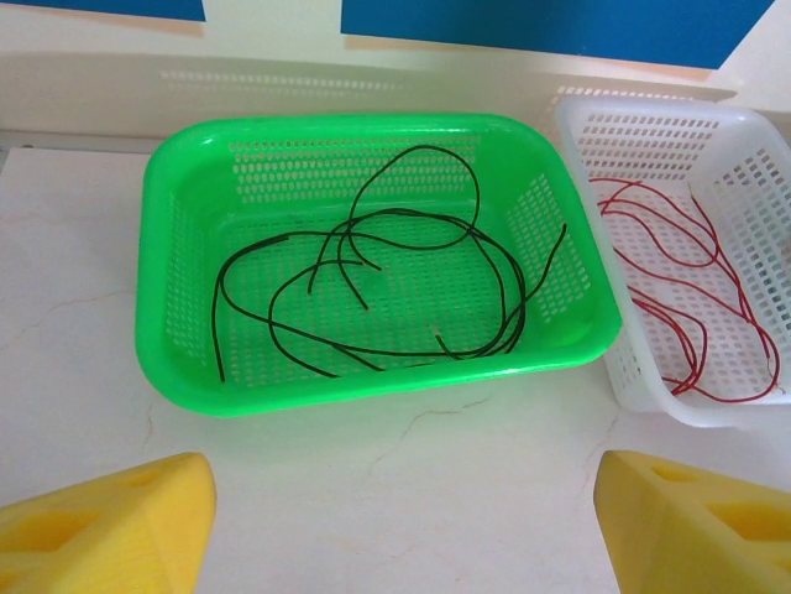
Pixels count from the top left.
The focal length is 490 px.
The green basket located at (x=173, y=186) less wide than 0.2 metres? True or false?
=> False.
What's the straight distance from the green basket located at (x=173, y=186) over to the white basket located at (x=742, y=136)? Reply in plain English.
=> Straight-line distance, the green basket located at (x=173, y=186) to the white basket located at (x=742, y=136): 0.603 metres.
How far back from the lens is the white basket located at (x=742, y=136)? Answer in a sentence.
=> The camera is separated from the white basket located at (x=742, y=136) by 0.546 metres.
